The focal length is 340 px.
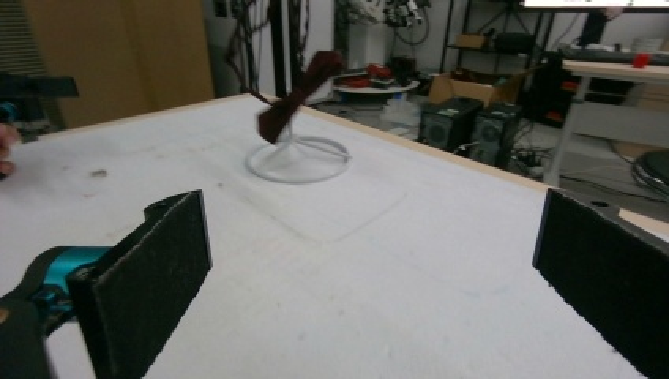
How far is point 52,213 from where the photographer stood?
1.100ft

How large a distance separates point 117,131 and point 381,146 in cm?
40.7

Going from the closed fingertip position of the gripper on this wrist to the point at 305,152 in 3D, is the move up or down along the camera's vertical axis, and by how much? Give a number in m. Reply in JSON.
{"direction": "up", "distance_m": 0.060}

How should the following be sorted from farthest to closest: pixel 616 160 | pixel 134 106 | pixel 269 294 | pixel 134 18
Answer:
1. pixel 616 160
2. pixel 134 106
3. pixel 134 18
4. pixel 269 294

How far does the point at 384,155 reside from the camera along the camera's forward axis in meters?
0.461

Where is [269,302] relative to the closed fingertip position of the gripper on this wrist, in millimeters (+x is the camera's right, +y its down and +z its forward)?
(-54, 71, 129)

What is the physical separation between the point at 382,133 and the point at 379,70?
244.1 centimetres

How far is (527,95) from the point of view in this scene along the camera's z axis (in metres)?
2.467

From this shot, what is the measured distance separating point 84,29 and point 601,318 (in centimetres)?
190.2

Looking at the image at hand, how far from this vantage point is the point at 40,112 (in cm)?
34.4

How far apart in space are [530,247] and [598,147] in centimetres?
250.6

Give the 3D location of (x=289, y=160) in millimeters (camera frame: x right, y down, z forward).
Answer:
(-57, -39, 447)

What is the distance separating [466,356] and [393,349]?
43mm

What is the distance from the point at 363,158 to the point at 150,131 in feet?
1.109

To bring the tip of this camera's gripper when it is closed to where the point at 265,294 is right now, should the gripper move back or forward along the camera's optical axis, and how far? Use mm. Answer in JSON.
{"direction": "forward", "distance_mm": 135}

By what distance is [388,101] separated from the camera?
2699mm

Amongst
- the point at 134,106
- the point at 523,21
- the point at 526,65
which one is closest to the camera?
the point at 134,106

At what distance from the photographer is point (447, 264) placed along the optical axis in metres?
0.275

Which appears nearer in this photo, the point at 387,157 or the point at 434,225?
the point at 434,225

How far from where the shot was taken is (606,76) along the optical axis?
1.095 metres

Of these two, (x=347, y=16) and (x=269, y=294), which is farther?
(x=347, y=16)

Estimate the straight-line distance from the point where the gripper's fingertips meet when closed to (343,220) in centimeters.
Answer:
21.9

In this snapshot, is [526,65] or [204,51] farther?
[526,65]

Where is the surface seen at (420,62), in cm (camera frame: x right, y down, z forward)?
(80.8, -118.8, 317.0)

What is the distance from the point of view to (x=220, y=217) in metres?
0.332

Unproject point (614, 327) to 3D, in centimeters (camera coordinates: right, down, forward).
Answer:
(5.7, 2.8, 6.9)

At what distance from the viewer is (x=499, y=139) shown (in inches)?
63.95
